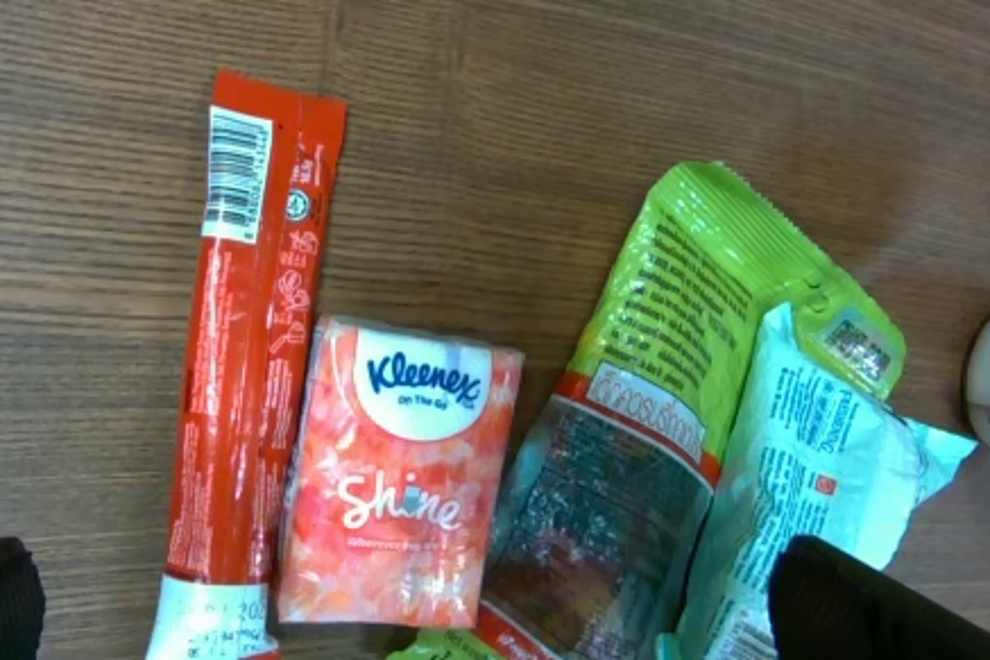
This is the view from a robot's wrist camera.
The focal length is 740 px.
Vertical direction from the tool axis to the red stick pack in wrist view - Up
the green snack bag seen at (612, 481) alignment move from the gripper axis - 2.3 in right; 2.4 in down
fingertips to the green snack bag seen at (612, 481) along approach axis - 3.7 in
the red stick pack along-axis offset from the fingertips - 4.6 in
